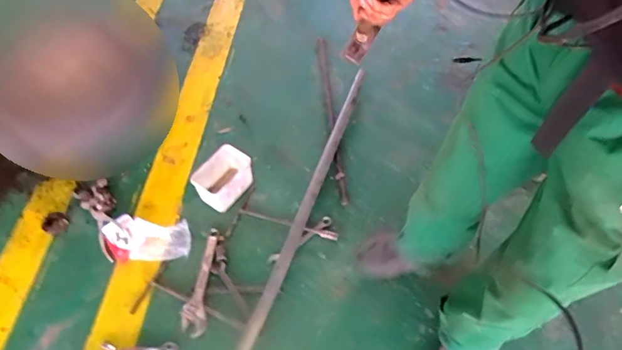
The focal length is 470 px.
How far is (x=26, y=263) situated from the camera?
1224mm

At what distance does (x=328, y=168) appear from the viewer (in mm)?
1336

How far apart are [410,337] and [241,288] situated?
1.381 ft

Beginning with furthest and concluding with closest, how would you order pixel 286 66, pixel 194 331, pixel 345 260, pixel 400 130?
pixel 286 66, pixel 400 130, pixel 345 260, pixel 194 331

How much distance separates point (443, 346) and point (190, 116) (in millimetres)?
995

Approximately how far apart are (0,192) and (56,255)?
0.312 m

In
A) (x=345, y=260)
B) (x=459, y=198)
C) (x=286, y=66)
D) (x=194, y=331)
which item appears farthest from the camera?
(x=286, y=66)

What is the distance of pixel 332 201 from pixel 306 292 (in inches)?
10.56

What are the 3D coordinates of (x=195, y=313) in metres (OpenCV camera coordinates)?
(-0.269, 0.325, 1.096)

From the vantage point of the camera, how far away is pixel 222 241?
123.6 cm

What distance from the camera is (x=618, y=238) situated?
0.535 m

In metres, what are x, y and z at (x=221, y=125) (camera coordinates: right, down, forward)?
(-0.281, -0.155, 1.475)

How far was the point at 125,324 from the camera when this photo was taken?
3.697 feet

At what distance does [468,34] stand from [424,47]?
0.162 metres

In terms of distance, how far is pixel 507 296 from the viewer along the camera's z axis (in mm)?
695

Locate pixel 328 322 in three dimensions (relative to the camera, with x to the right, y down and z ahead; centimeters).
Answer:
(4.3, 35.1, 112.0)

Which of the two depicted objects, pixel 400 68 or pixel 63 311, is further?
pixel 400 68

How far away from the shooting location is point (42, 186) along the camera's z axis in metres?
1.365

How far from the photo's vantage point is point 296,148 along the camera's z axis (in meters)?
1.425

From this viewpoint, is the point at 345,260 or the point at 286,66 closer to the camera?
the point at 345,260

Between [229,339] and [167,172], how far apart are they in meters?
0.548

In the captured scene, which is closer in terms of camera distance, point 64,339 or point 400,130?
point 64,339

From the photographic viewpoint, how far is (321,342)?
109.2cm
